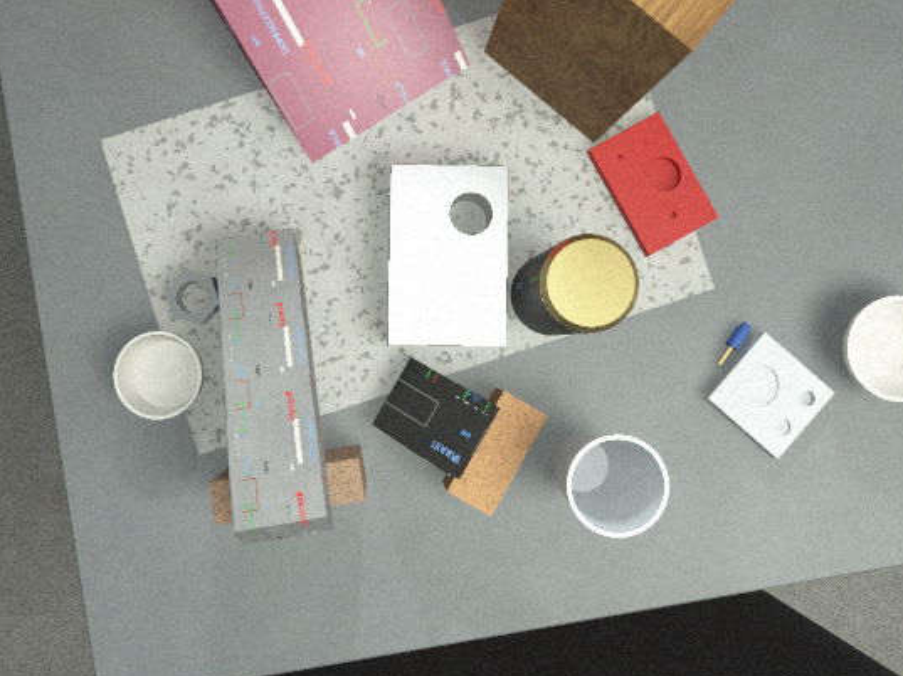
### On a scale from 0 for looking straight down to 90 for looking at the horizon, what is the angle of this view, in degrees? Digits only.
6

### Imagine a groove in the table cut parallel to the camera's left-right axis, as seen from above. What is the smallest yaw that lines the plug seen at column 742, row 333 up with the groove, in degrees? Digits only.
54

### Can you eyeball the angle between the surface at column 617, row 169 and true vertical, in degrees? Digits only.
89

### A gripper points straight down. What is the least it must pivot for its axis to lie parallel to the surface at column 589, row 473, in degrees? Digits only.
90

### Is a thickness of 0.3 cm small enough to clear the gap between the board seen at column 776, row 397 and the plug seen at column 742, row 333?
Yes

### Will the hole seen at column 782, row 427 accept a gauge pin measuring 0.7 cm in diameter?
Yes

